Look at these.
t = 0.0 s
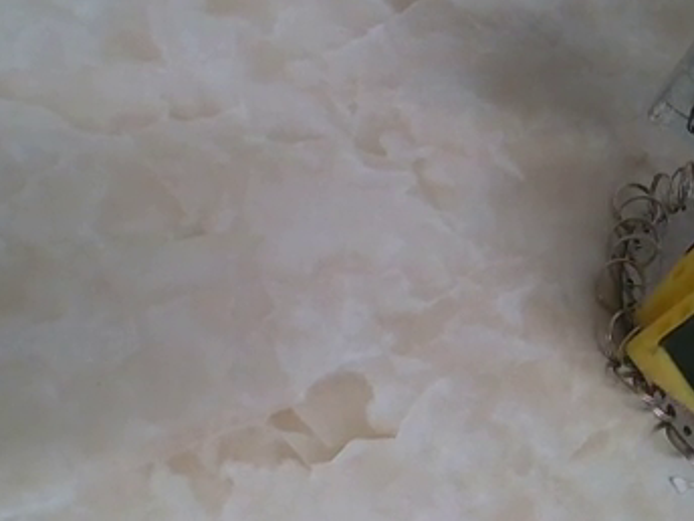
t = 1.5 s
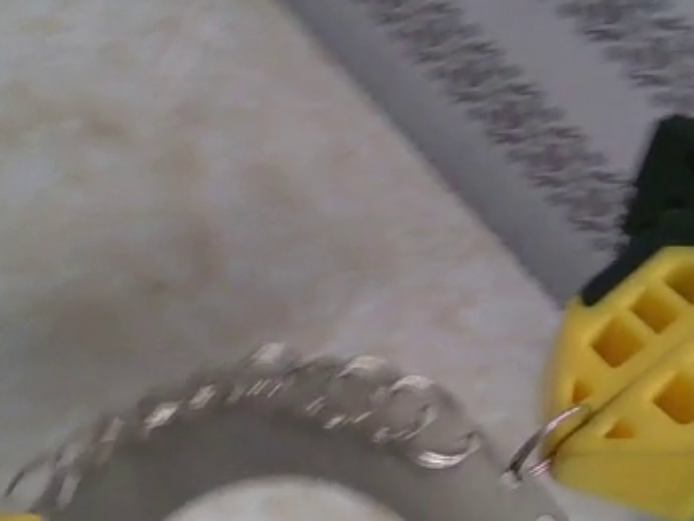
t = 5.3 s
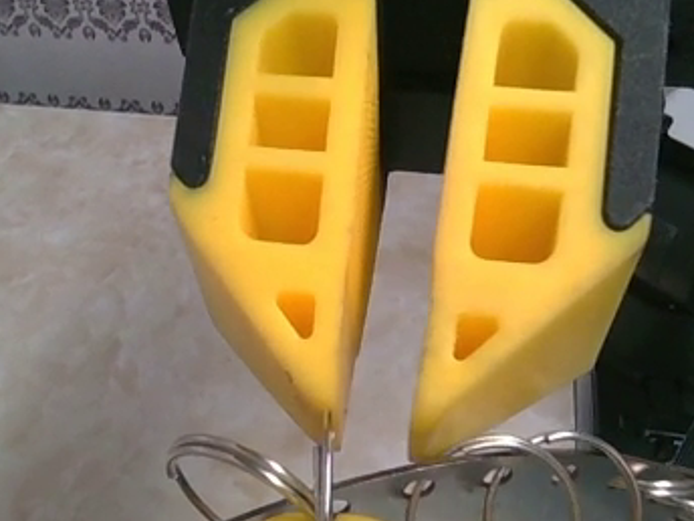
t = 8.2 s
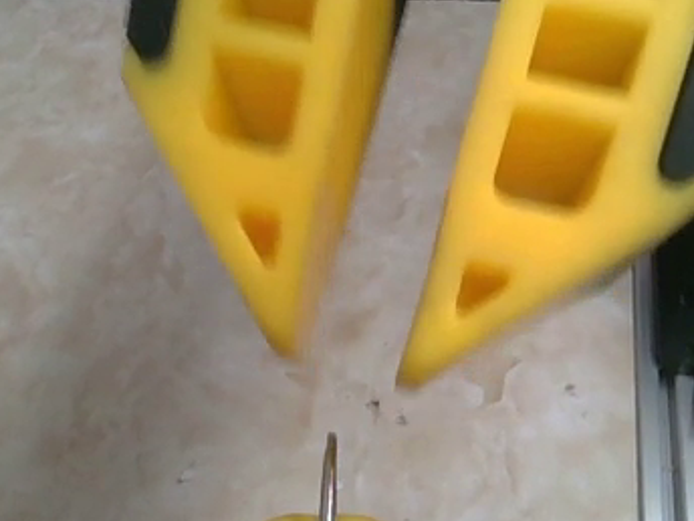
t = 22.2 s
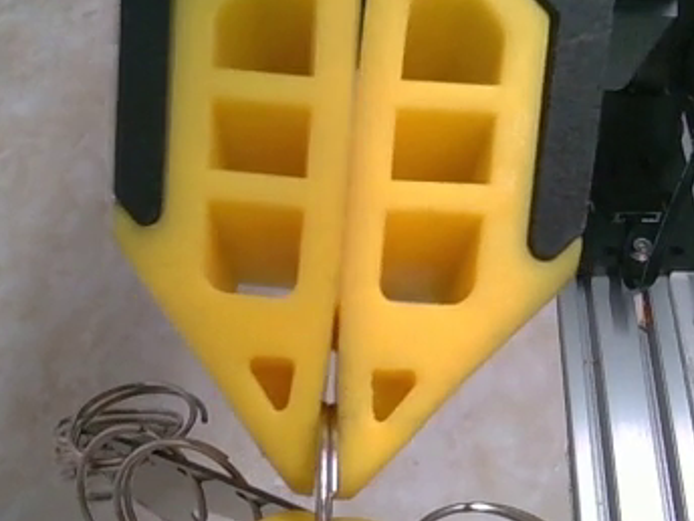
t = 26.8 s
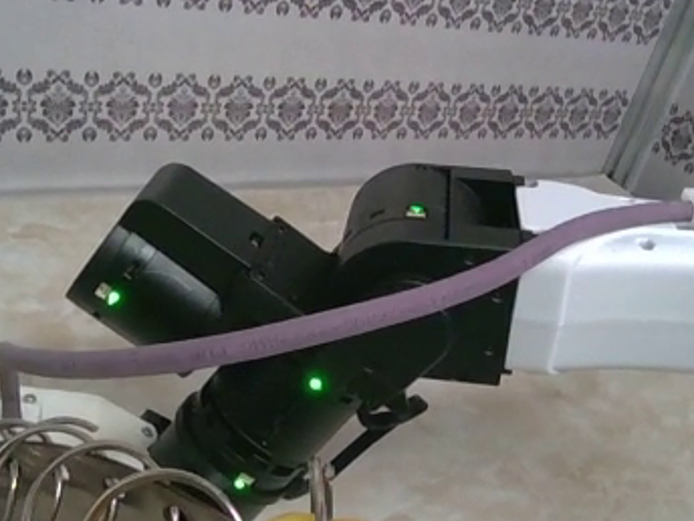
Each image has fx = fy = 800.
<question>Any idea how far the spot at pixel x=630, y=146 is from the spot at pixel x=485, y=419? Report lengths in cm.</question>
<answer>63.6</answer>
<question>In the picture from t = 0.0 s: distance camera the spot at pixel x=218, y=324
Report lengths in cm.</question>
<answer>25.8</answer>
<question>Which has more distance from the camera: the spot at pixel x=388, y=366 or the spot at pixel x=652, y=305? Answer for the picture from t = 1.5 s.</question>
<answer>spot at pixel x=388, y=366</answer>
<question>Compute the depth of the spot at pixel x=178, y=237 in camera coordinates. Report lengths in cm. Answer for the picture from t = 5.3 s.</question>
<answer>59.2</answer>
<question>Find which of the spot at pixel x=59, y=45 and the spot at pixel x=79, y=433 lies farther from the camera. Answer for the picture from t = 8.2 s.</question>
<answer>spot at pixel x=59, y=45</answer>
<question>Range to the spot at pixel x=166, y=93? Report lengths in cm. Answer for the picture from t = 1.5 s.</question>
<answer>58.7</answer>
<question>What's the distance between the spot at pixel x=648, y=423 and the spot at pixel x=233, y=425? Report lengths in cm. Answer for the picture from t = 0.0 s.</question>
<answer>18.1</answer>
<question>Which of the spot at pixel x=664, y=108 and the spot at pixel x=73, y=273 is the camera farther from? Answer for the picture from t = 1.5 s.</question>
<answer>spot at pixel x=664, y=108</answer>
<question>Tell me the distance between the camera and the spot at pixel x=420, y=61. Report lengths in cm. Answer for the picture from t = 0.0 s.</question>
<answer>34.4</answer>
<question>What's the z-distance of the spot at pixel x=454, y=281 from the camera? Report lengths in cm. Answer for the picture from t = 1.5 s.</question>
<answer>65.3</answer>
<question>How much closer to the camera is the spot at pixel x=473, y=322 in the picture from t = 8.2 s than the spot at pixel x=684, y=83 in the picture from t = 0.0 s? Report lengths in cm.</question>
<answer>16.4</answer>
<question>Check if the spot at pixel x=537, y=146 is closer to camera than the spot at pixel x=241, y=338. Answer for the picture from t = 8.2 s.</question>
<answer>Yes</answer>
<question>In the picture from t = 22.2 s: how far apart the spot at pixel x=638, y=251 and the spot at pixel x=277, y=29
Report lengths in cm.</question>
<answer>38.6</answer>
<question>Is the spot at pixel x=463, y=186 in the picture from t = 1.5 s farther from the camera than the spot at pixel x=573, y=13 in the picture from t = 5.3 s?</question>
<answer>Yes</answer>
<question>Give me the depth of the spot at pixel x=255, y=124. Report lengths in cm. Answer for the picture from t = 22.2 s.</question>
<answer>8.9</answer>
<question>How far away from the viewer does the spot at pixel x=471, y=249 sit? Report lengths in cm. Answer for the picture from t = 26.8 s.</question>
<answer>26.1</answer>
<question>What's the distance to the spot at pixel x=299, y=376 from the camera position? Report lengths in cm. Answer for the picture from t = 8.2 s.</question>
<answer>42.9</answer>
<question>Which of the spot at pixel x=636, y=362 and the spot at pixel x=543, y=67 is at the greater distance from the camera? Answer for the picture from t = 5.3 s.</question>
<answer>spot at pixel x=636, y=362</answer>
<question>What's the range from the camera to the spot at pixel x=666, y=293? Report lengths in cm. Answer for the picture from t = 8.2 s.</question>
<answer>42.5</answer>
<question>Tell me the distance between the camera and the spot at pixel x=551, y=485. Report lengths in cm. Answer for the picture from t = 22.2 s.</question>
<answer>38.3</answer>
